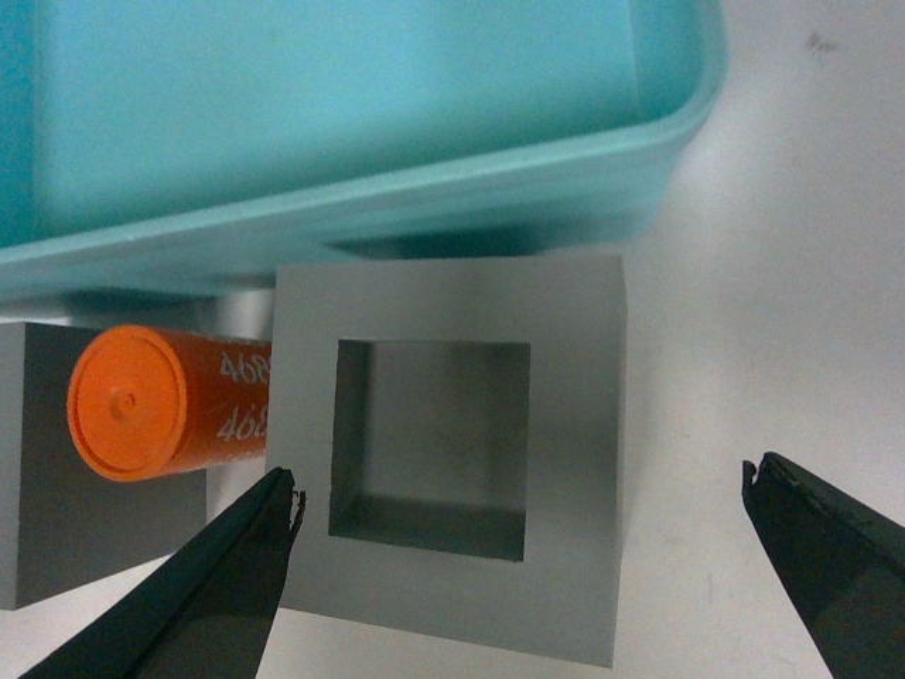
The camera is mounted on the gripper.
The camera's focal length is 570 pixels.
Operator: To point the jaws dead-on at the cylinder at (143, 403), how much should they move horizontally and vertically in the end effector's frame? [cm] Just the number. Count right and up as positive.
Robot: [-9.9, -2.7]
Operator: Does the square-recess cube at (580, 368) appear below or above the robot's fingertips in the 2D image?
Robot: above
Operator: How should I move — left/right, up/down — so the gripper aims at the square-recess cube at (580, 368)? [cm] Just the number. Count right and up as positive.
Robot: [2.1, 0.1]
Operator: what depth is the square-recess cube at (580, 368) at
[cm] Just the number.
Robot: 12.8
